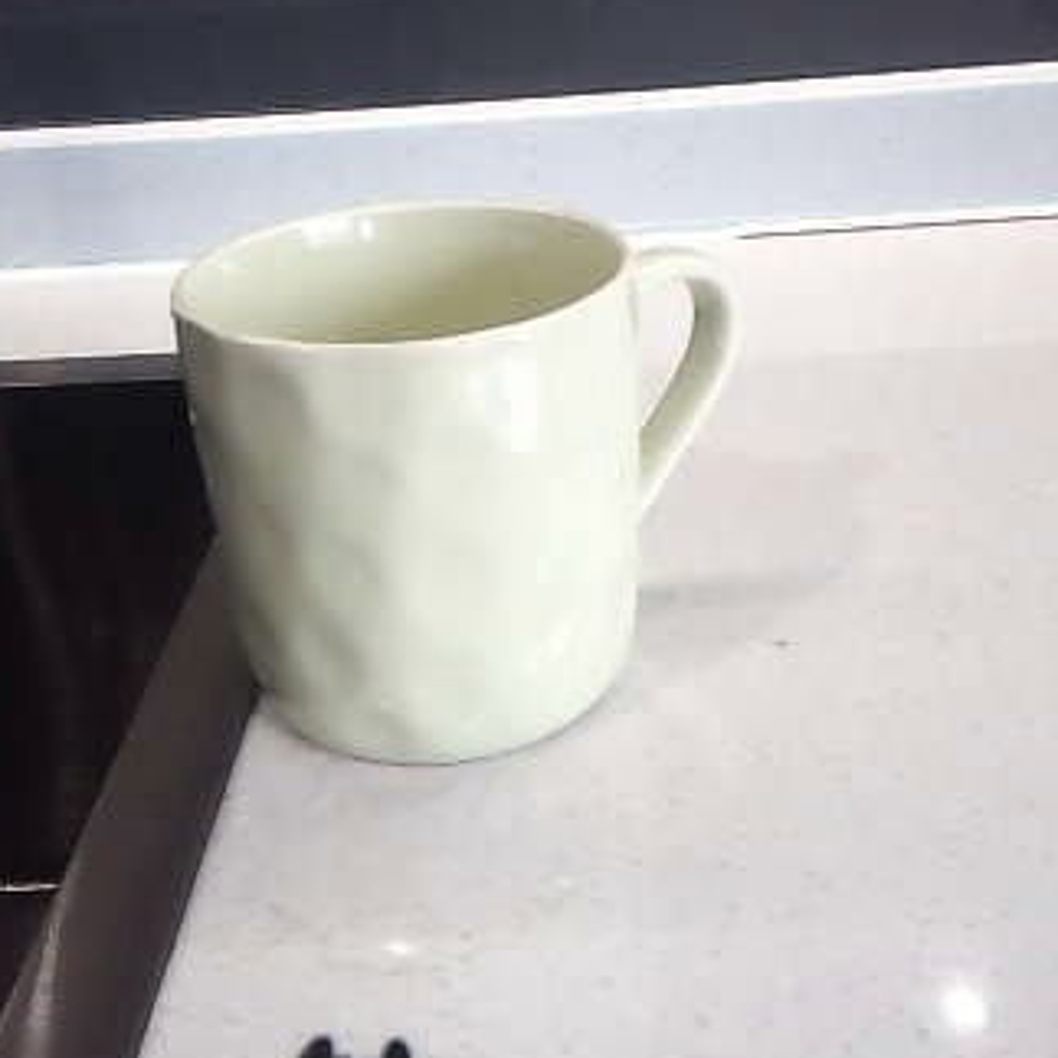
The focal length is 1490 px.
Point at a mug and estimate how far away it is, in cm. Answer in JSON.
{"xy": [420, 473], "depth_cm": 26.2}
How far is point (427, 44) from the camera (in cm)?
58.1
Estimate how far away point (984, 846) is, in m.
0.264
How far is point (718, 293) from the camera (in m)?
0.330
